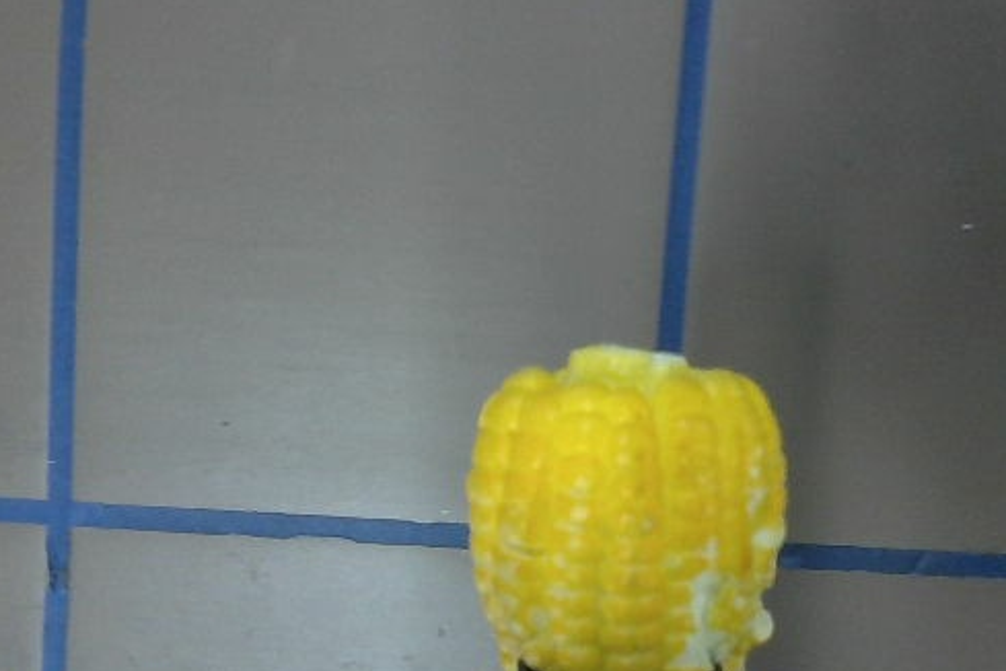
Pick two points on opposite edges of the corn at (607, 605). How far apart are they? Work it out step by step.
True size: about 4.5 cm
Endpoints: (484, 605), (762, 605)
Apparent size = 762 - 484 = 278 px
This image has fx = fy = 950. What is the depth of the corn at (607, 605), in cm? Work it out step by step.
Depth = focal length * true size / apparent size = 950 * 4.5 / 278 = 15.4 cm
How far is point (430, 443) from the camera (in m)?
0.388
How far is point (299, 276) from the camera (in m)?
0.385
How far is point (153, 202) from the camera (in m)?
0.384
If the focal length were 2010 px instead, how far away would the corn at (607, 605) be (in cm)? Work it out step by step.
Depth = focal length * true size / apparent size = 2010 * 4.5 / 278 = 32.5 cm
